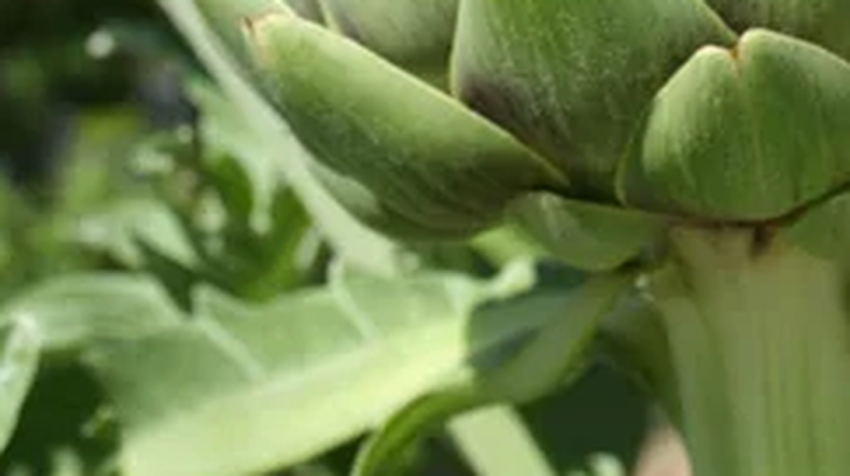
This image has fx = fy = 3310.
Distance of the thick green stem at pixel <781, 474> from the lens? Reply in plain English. Roughly 34.4 cm.
